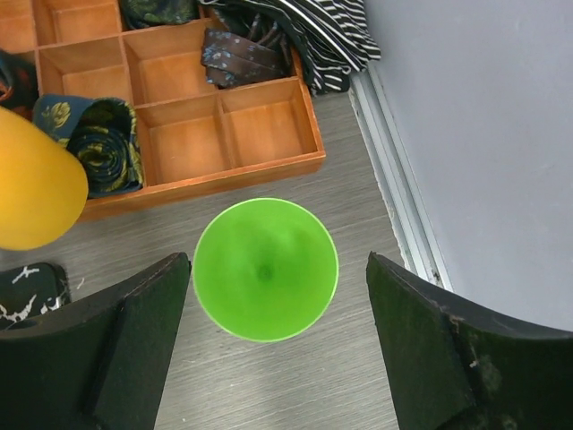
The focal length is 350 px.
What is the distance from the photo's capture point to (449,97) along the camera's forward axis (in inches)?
12.93

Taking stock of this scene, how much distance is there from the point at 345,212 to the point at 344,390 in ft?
0.59

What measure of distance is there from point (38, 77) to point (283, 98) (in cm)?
24.2

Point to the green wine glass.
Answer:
(265, 269)

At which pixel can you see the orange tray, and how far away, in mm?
(251, 175), 341 mm

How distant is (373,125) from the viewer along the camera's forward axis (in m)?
0.41

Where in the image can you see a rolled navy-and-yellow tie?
(93, 144)

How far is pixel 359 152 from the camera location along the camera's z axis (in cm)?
39.3

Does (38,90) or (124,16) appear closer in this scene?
(38,90)

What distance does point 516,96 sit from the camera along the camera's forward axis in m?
0.26

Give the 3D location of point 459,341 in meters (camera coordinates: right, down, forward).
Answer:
(0.037, 0.026, 0.073)

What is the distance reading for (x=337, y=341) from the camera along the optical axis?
1.160ft

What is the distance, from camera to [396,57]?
40.0 cm

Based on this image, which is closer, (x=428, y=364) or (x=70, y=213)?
(x=428, y=364)

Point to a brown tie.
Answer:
(237, 58)

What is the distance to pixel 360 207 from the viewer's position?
0.38 meters

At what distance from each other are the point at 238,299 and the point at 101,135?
21.4 centimetres

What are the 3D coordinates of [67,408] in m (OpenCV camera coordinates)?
(-0.042, 0.038, 0.069)

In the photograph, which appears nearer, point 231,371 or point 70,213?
point 70,213

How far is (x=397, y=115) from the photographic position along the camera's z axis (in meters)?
0.42

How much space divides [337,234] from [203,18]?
263 mm
